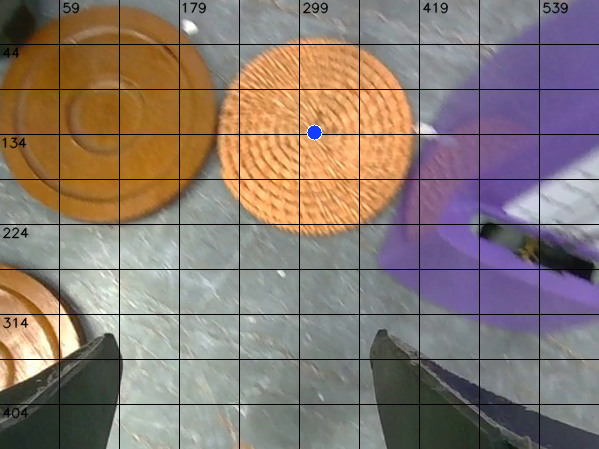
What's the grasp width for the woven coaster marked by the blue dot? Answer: About 3.8 inches
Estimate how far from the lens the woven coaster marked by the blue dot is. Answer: About 10.1 inches
